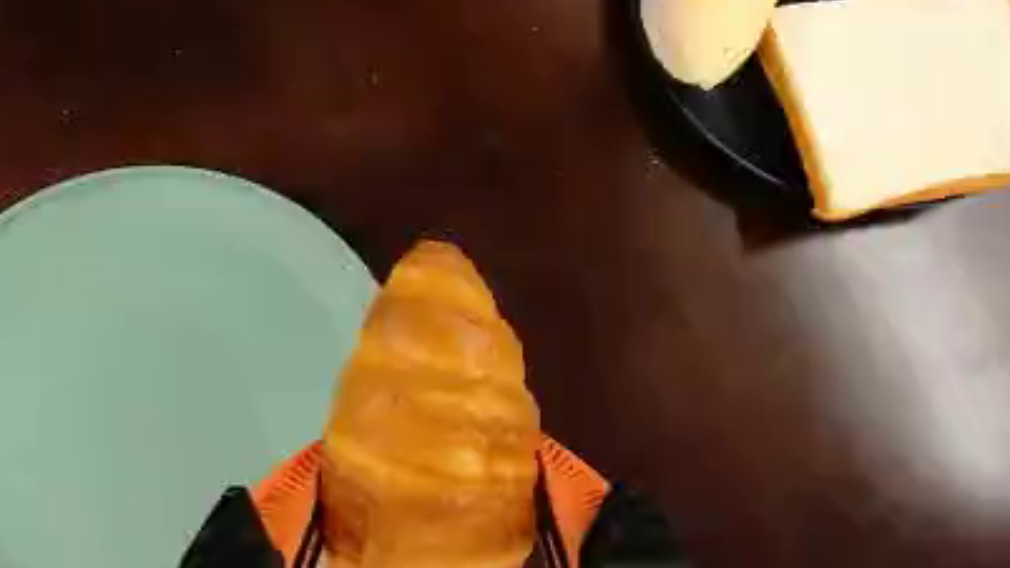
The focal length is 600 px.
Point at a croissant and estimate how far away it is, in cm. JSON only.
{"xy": [428, 486], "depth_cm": 15.2}
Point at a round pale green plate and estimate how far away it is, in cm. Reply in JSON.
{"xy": [136, 340], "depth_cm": 29.8}
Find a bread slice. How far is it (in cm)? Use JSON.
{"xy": [900, 84], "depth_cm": 28.2}
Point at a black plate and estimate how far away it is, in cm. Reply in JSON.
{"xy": [739, 116], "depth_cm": 31.2}
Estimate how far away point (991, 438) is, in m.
0.309
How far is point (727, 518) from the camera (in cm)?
30.4
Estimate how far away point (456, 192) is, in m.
0.315
